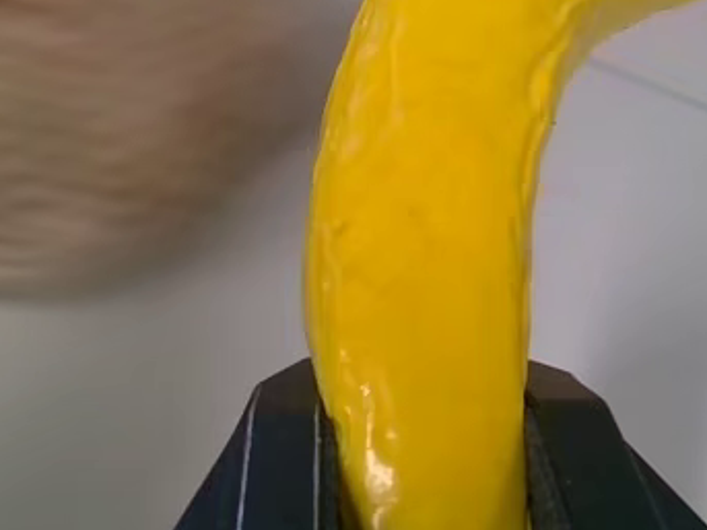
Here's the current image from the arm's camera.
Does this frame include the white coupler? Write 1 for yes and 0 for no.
0
depth of point column 499, row 170
About 76 mm from the camera.
Give a pixel on a banana, and its distance along the optical axis in millimeters.
column 450, row 287, 70 mm
